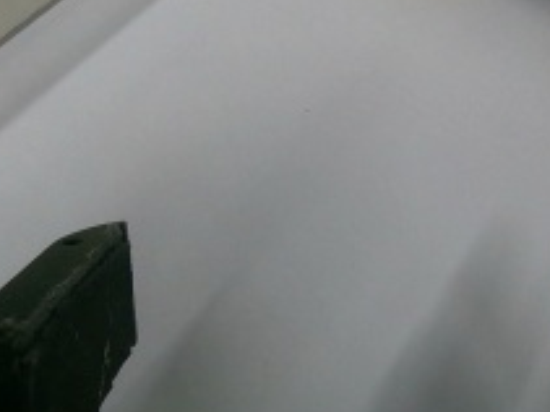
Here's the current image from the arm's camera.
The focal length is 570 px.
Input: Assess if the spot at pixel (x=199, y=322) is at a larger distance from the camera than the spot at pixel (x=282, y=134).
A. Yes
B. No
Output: B.
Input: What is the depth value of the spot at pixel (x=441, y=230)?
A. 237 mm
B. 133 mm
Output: B.
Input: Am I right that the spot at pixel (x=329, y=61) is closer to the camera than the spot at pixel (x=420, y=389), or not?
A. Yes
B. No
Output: B.
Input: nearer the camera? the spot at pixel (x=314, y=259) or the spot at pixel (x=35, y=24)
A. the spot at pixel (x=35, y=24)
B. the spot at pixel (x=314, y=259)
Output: B.
